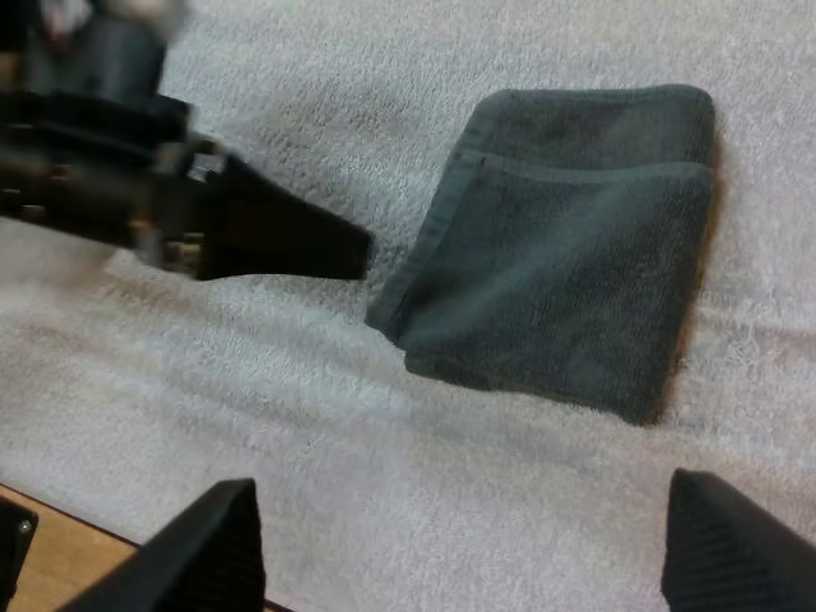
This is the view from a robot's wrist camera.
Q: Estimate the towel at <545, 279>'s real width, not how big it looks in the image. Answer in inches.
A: ~6 inches
